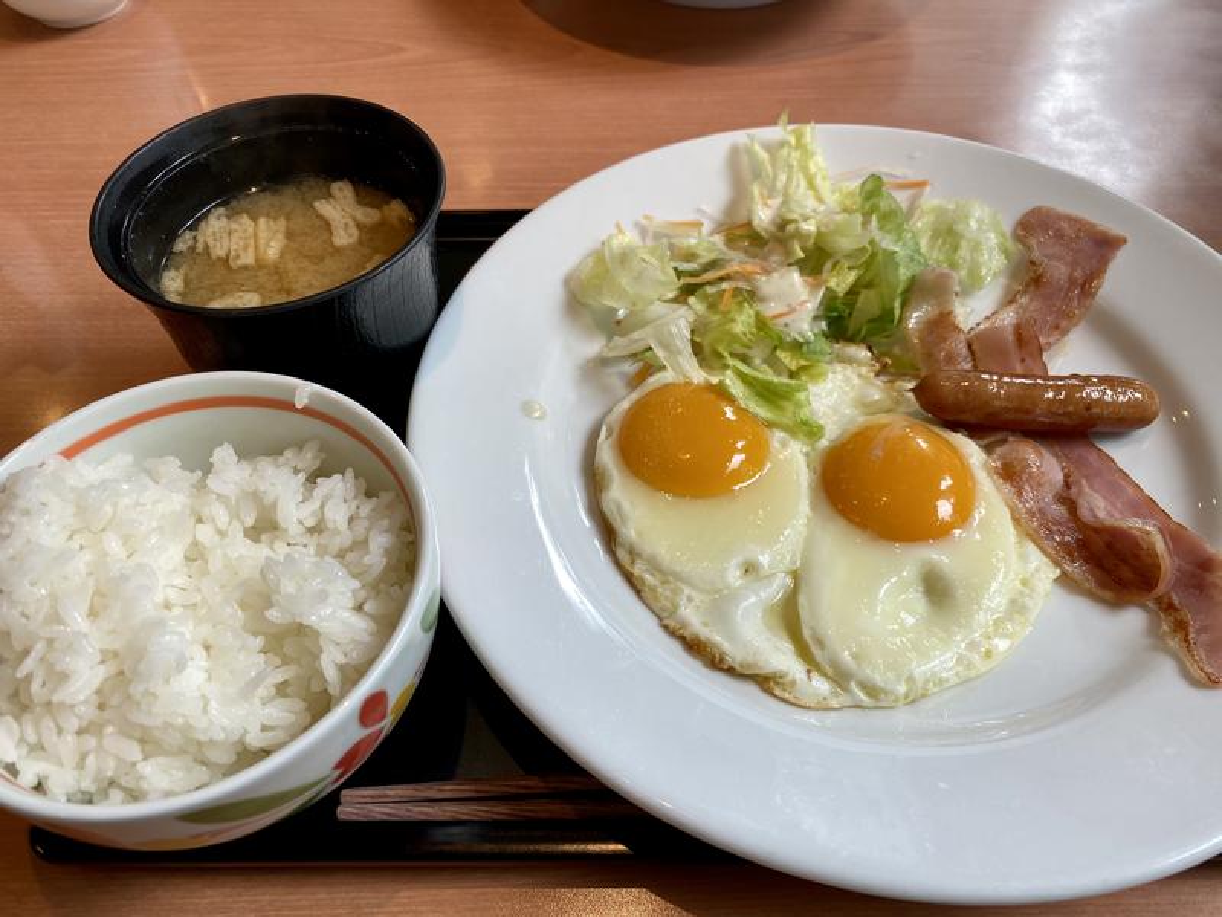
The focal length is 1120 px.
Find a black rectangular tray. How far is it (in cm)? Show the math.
Pixel: (434, 737)
Edge pixels: (404, 859), (520, 211)
Size in pixels = √((520 − 404)² + (859 − 211)²) = 658 px
Real size ≈ 17.4 cm
Distance from the camera = focal length × real size / size in pixels = 1120 × 17.4 / 658 = 29.6 cm
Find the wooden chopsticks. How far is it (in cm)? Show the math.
Pixel: (488, 800)
Edge pixels: (341, 803), (634, 806)
Size in pixels = √((634 − 341)² + (806 − 803)²) = 293 px
Real size ≈ 7.6 cm
Distance from the camera = focal length × real size / size in pixels = 1120 × 7.6 / 293 = 29.1 cm
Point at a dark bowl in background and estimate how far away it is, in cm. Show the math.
Pixel: (278, 153)
Edge pixels: (119, 165), (437, 306)
Size in pixels = √((437 − 119)² + (306 − 165)²) = 348 px
Real size ≈ 10.5 cm
Distance from the camera = focal length × real size / size in pixels = 1120 × 10.5 / 348 = 33.8 cm
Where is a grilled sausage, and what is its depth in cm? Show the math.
Pixel: (1037, 401)
Edge pixels: (912, 392), (1157, 407)
Size in pixels = √((1157 − 912)² + (407 − 392)²) = 245 px
Real size ≈ 8.0 cm
Distance from the camera = focal length × real size / size in pixels = 1120 × 8.0 / 245 = 36.6 cm
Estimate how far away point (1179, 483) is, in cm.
36.6
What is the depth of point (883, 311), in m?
0.410
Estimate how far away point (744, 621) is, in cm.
32.3
